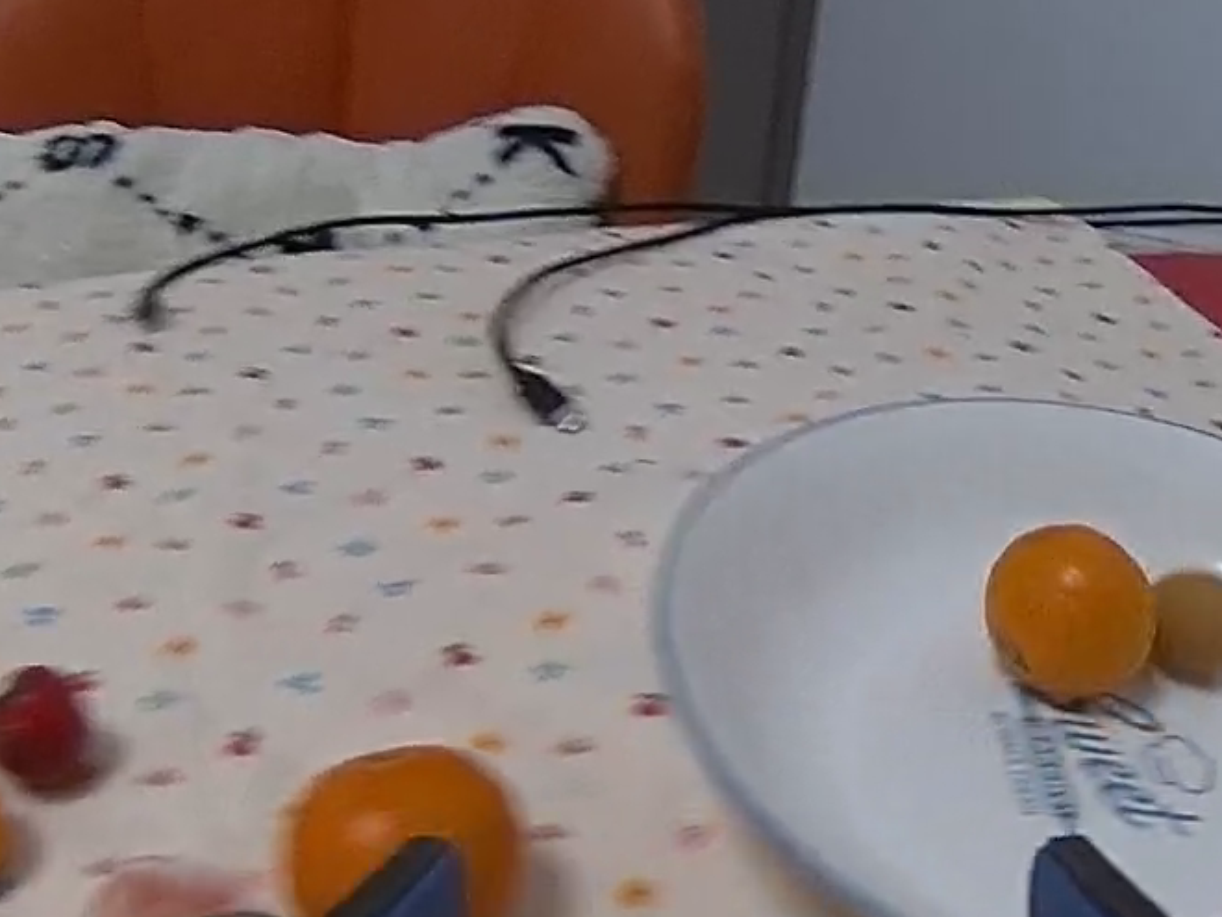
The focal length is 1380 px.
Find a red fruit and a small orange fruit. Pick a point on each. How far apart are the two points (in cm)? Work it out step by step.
Red fruit: pixel (32, 734), depth ≈ 24.4 cm
Small orange fruit: pixel (1071, 615), depth ≈ 29.2 cm
Offset across the image ≈ 21.2 cm
Depth offset = 29.2 - 24.4 = 4.8 cm
Straight-line distance = √(offset across the image² + depth offset²) = √(21.2² + 4.8²) = 21.7 cm
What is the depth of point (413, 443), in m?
0.387
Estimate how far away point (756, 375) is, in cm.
44.4
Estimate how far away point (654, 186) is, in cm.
77.5
